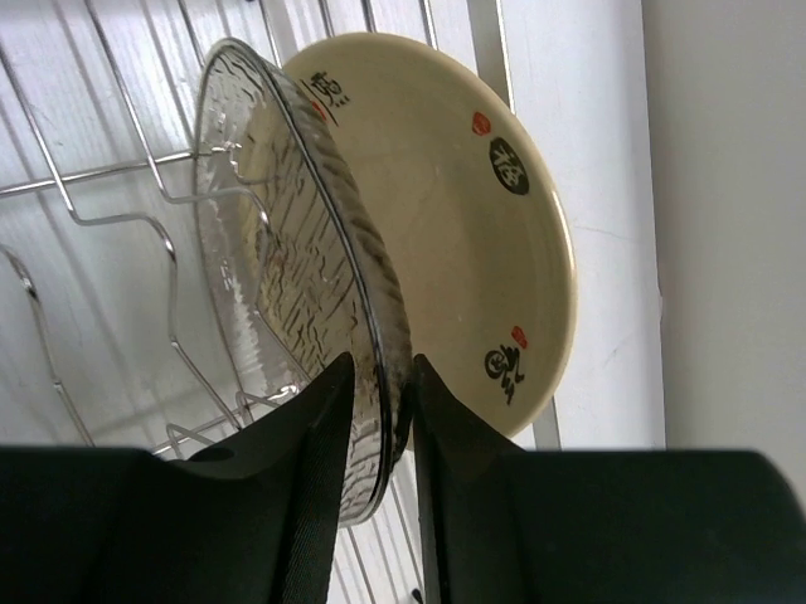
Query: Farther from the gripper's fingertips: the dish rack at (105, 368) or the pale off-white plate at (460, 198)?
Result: the dish rack
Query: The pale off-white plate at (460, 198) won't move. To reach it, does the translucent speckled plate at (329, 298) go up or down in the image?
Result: up
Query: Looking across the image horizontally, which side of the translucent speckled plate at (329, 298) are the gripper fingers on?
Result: right
